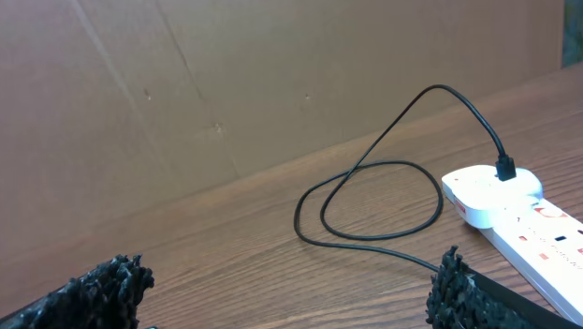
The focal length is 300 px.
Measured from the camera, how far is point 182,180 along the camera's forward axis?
66.5cm

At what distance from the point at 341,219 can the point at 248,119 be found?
11.83 inches

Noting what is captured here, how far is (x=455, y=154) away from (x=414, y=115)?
6.79 inches

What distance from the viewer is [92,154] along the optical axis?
64.3cm

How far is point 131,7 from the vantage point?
0.529m

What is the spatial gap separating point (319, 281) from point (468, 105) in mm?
239

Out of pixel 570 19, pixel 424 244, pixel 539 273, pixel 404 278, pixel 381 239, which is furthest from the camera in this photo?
pixel 570 19

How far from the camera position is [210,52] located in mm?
558

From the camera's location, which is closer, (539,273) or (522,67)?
(539,273)

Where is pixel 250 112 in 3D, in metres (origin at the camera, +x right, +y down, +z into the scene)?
(-0.082, -0.104, 0.603)

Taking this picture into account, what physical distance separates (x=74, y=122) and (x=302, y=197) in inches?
19.65

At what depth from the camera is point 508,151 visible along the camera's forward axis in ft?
1.335

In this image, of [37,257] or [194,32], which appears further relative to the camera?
[37,257]

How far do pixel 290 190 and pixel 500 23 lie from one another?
0.476 metres

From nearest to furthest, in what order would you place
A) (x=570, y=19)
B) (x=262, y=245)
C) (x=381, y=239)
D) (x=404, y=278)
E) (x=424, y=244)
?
(x=404, y=278), (x=424, y=244), (x=381, y=239), (x=262, y=245), (x=570, y=19)

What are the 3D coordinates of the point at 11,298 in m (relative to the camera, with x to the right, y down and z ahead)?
(-0.512, 0.245, 0.552)

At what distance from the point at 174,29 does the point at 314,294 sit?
500 mm

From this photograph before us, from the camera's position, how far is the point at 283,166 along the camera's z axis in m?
0.628

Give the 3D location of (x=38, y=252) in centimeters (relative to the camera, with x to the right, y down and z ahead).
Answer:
(-58.7, 20.4, 69.8)

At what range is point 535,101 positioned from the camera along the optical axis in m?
0.491

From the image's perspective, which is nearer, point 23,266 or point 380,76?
point 380,76

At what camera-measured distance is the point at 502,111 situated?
503mm

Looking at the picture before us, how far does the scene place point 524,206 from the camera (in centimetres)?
27.3
